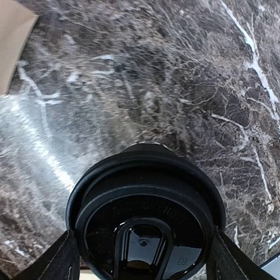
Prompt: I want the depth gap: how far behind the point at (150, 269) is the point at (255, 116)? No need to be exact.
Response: 11 cm

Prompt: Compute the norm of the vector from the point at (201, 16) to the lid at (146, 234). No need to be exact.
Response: 22 cm

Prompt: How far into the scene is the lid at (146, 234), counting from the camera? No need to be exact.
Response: 9 cm

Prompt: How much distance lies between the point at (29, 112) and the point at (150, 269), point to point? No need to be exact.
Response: 22 cm

